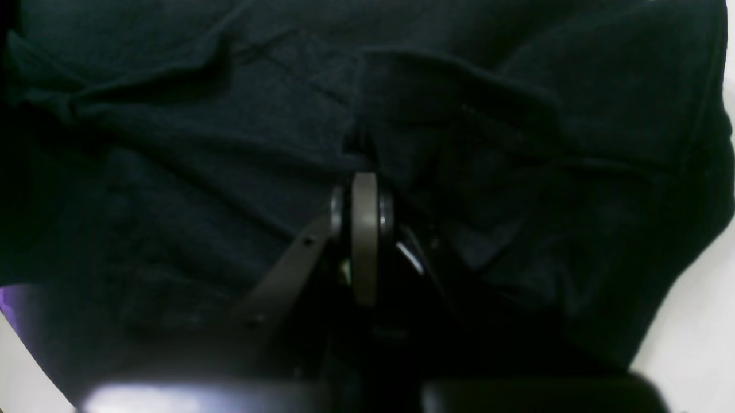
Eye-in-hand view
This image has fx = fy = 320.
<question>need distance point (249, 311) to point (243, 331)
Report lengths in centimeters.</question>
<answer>0.6cm</answer>
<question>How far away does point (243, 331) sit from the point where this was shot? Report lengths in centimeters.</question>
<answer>5.4cm</answer>
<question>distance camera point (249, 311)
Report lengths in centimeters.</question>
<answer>5.9cm</answer>
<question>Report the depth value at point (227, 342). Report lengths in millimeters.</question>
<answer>51mm</answer>
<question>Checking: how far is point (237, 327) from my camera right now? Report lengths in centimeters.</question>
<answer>5.5cm</answer>
